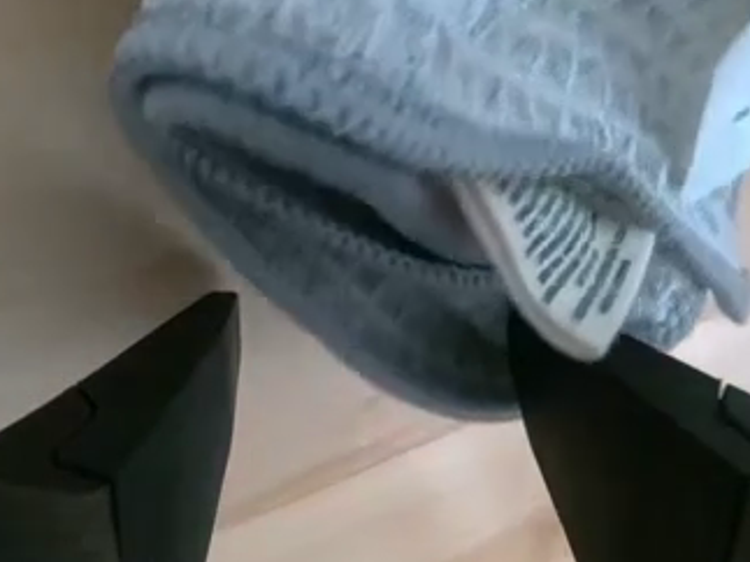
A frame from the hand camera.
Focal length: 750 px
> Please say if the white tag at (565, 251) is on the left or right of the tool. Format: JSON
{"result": "right"}
